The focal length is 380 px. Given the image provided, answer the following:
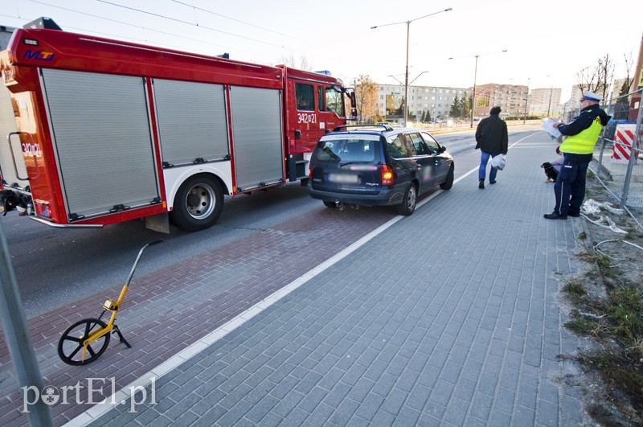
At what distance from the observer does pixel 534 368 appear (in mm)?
2885

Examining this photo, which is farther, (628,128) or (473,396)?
(628,128)

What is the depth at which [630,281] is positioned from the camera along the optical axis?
430 centimetres

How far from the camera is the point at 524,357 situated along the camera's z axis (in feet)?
9.91

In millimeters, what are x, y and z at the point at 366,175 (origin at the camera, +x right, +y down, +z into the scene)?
(808, -672, 6672)

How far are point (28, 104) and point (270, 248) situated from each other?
3.52 meters

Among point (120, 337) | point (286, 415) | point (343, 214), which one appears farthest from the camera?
point (343, 214)

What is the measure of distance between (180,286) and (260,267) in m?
1.02

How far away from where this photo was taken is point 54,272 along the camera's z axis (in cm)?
504

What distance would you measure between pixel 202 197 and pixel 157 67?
7.49 ft

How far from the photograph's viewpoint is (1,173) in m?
5.93

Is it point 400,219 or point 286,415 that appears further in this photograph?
point 400,219

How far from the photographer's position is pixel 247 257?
17.6ft

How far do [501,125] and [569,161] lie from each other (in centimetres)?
320

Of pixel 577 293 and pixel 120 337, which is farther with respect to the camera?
pixel 577 293

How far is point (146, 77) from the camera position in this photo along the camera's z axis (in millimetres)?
5496

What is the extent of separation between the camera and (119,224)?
23.7 feet

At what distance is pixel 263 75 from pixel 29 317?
5.74 metres

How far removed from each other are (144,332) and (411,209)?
17.4 feet

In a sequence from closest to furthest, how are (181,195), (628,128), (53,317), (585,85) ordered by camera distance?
(53,317)
(181,195)
(628,128)
(585,85)

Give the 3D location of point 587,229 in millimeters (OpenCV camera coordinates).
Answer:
(4296, 260, 6066)

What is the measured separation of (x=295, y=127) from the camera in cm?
884

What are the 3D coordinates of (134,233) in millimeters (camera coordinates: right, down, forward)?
(-3345, 360, 6715)
